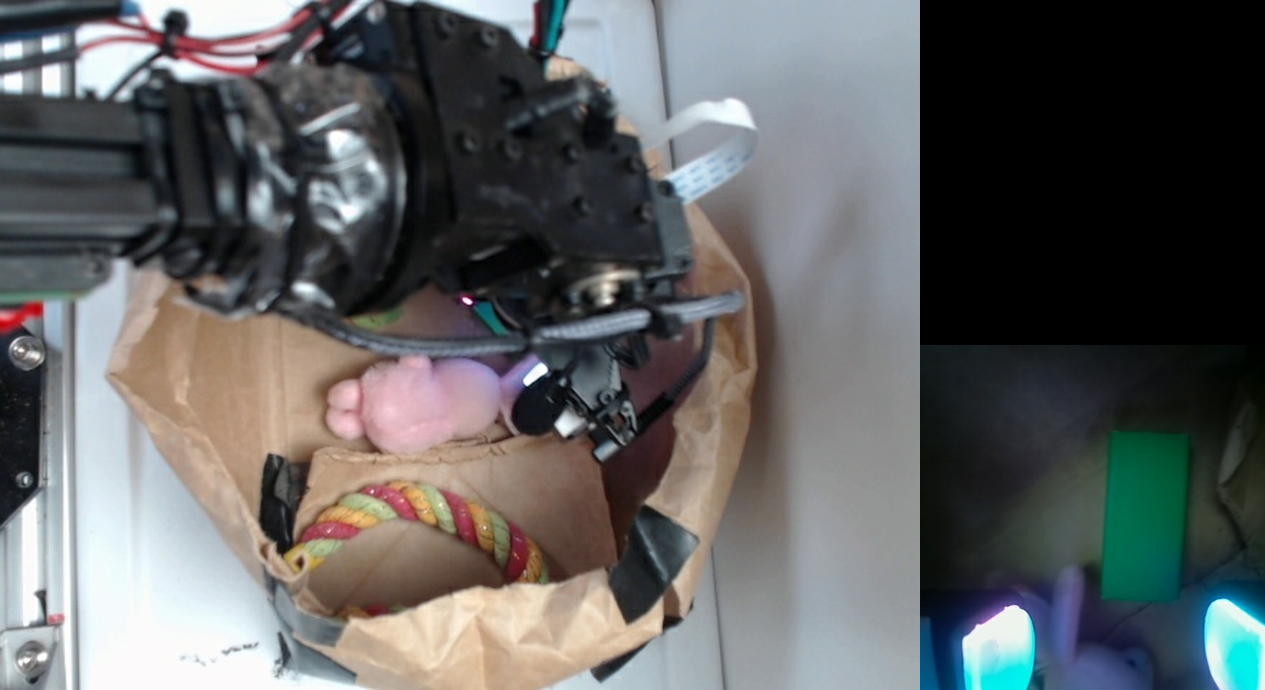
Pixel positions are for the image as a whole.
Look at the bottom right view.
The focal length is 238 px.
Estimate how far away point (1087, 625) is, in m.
0.085
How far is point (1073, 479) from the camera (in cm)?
8.5
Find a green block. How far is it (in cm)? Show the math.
Position in the image: (1145, 515)
Edges: (1140, 602), (1150, 432)
Apparent size = sqrt((1150 - 1140)^2 + (602 - 432)^2) = 170 px
Real size: about 5.5 cm
Depth = focal length * real size / apparent size = 238 * 5.5 / 170 = 7.7 cm
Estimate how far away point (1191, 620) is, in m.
0.085
